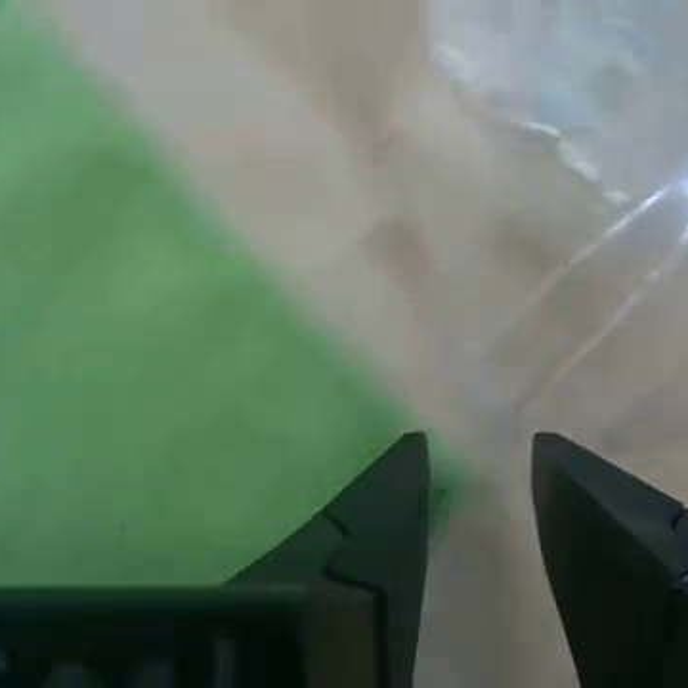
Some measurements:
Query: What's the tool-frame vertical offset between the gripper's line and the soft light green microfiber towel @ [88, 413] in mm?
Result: 3 millimeters up relative to the gripper axis.
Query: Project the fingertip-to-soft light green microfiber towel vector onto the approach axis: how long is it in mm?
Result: About 8 millimeters.
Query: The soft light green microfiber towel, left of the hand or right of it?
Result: My answer: left.
